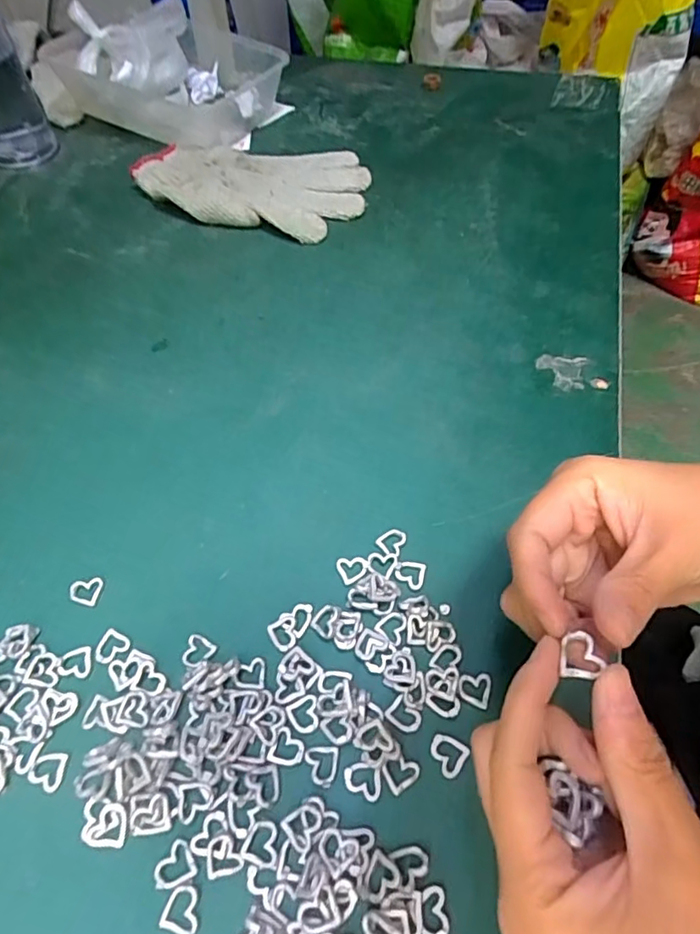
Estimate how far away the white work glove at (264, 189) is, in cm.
48.8
